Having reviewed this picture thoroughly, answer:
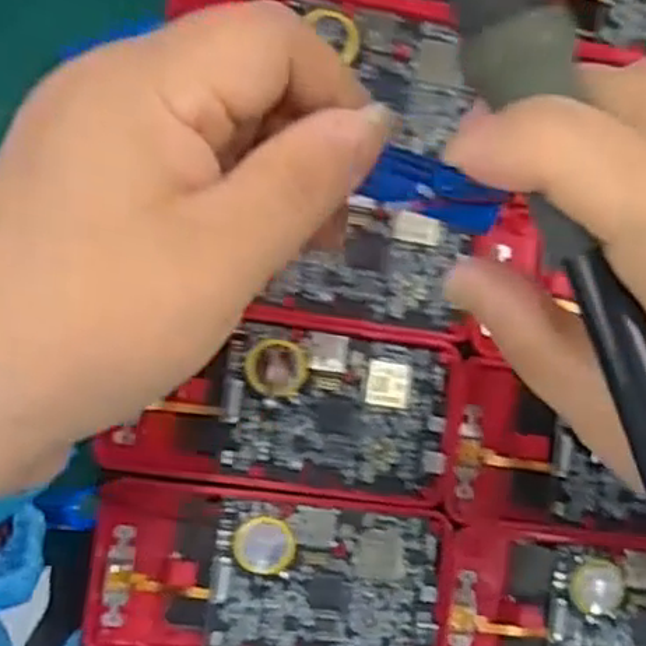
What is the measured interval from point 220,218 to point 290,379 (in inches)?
5.18

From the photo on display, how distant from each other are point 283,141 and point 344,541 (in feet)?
0.53

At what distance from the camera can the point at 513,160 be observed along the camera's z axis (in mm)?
160

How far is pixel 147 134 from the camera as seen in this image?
189 millimetres

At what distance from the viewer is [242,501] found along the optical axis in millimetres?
307

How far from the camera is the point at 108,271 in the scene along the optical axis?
0.18 meters

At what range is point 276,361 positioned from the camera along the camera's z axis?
1.039ft

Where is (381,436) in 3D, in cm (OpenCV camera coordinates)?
(2.2, 4.3, 31.3)

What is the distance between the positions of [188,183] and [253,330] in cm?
13.0

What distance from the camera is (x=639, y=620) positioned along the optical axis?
0.972 feet

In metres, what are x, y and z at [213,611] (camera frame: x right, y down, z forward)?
(-0.038, 0.103, 0.301)

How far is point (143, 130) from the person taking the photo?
0.19 meters

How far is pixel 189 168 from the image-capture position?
0.19 m

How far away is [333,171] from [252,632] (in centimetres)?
17.7

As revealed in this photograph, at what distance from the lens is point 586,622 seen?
29.6 cm

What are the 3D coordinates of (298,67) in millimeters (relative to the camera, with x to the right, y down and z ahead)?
(-4, -56, 206)

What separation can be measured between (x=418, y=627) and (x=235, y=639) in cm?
6.5

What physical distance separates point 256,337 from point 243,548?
76mm
